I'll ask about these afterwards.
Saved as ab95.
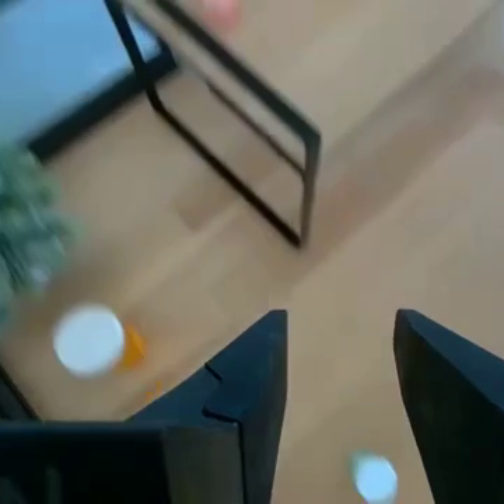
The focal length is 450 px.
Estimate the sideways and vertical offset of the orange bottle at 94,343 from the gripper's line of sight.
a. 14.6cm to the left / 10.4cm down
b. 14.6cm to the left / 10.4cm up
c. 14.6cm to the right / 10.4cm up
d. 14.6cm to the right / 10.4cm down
a. 14.6cm to the left / 10.4cm down
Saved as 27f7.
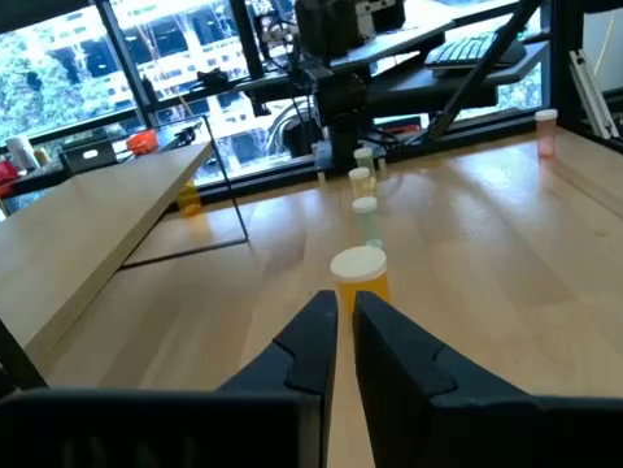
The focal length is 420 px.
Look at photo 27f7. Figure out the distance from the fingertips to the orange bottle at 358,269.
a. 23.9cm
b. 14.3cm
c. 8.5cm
a. 23.9cm
